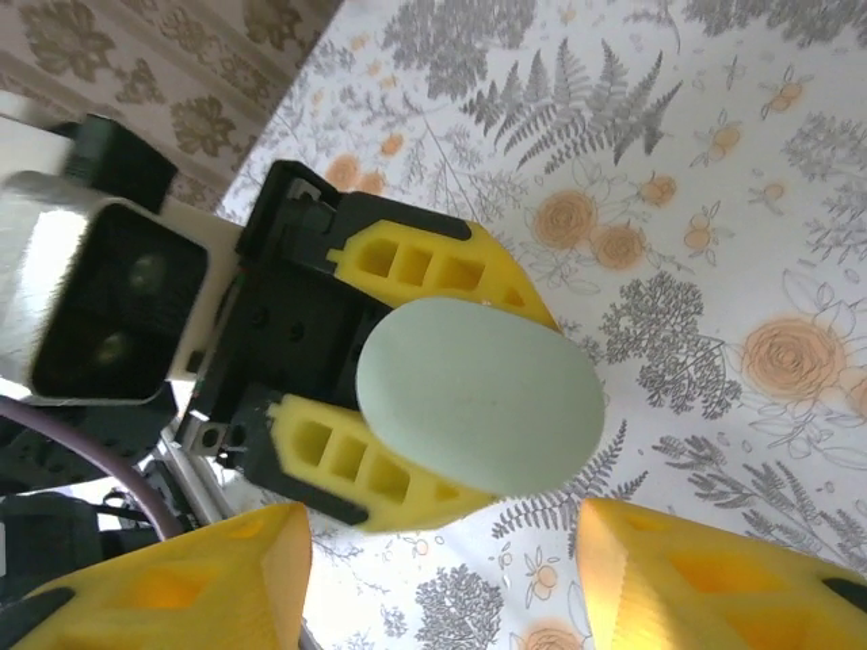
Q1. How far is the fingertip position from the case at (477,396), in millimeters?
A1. Around 33 mm, I'd say.

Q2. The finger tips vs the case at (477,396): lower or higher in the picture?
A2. In the picture, the finger tips appear lower than the case at (477,396).

